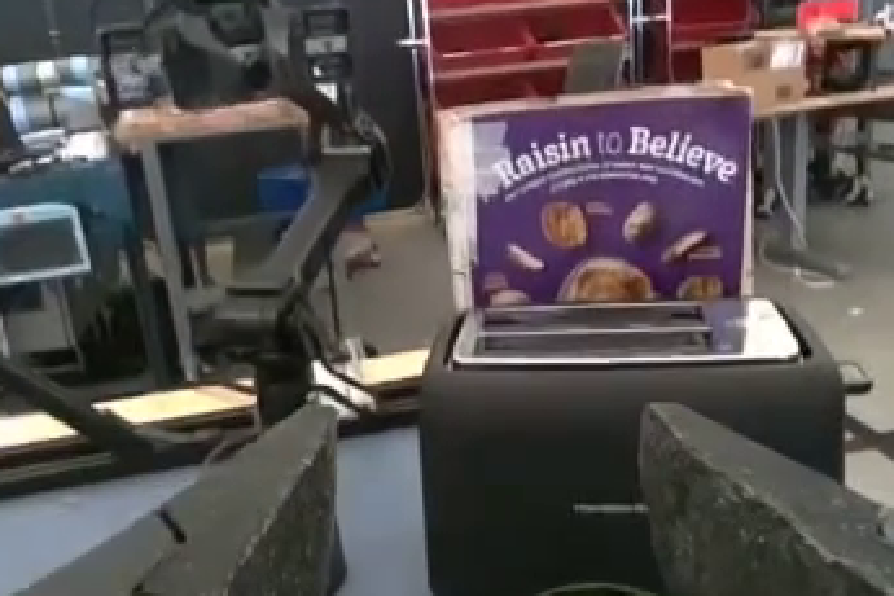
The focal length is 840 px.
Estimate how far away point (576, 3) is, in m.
3.876
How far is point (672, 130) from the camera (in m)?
0.549
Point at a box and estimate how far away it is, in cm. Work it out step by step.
Pixel: (594, 180)
Opposite edges: (445, 203), (750, 190)
Apparent span = √((750 − 445)² + (203 − 190)²) = 305 px
Physical span ≈ 20.7 cm
Distance = focal length × physical span / apparent span = 840 × 20.7 / 305 = 57.0 cm
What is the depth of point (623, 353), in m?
0.463
